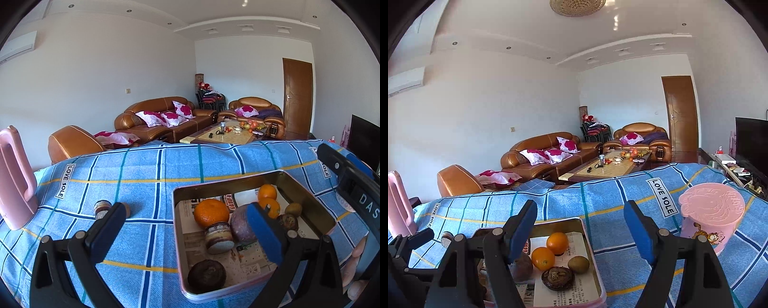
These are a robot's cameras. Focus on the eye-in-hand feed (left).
The blue checked cloth @ [147, 165] or the dark wrinkled fruit @ [206, 275], which one's closer?
dark wrinkled fruit

How far apart, point to point, are the purple fruit @ [241, 224] and the cluttered coffee table @ [227, 135], in inches?
59.9

the metal tin @ [299, 194] or the spot at [131, 58] nearer to camera
metal tin @ [299, 194]

